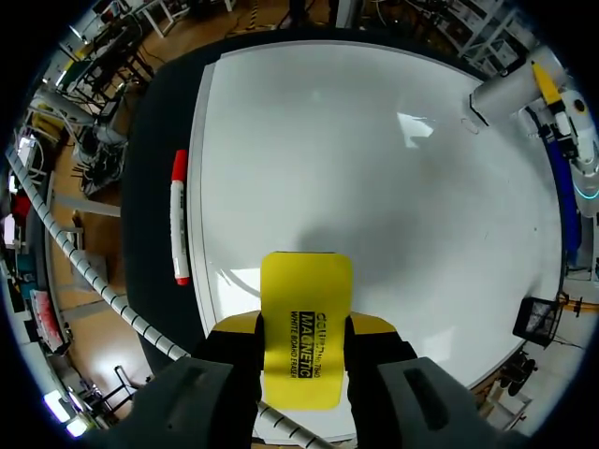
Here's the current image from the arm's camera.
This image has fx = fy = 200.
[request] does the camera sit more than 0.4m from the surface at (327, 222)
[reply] no
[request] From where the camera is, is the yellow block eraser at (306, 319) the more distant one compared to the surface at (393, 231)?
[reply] no
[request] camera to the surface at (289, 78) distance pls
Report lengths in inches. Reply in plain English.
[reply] In camera coordinates, the surface at (289, 78) has a depth of 7.4in.
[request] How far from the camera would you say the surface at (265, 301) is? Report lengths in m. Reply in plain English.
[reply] In this image, the depth of the surface at (265, 301) is roughly 0.092m.
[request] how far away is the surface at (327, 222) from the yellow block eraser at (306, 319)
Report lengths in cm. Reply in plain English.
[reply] The surface at (327, 222) lies at a distance from the yellow block eraser at (306, 319) of about 10.0cm.
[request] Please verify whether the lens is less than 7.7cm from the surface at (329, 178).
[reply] no
